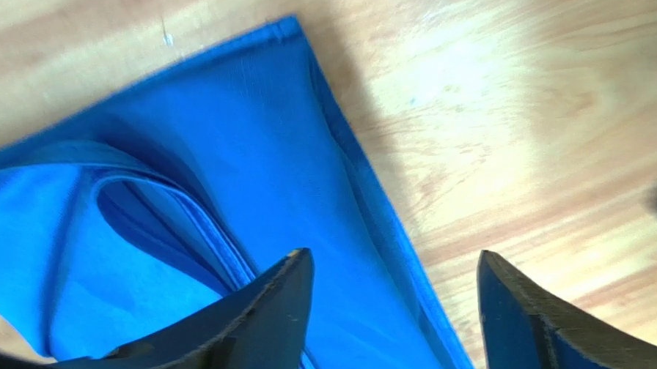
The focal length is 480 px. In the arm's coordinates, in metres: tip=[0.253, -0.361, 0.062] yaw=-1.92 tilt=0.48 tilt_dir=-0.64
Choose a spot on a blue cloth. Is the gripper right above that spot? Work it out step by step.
Blue cloth: pixel (112, 221)
Spot straight below the gripper: (376, 189)
Gap right in the image: about -0.106 m
Gap up in the image: about -0.007 m
Image right, in the arm's axes = (cos(yaw), sin(yaw)) = (cos(-1.92), sin(-1.92)) = (-0.342, -0.940)
Image up, in the arm's axes = (-sin(yaw), cos(yaw)) = (0.940, -0.342)
Move = gap right * image right + gap up * image up = -0.106 * (-0.342, -0.940) + (-0.007) * (0.940, -0.342) = (0.030, 0.102) m
Goal = tip + move = (0.253, -0.361) + (0.030, 0.102) = (0.283, -0.259) m
Distance to move = sqrt(0.030^2 + 0.102^2) = 0.106 m
Lined up (within 0.02 m)? 0.106 >= 0.02, so no
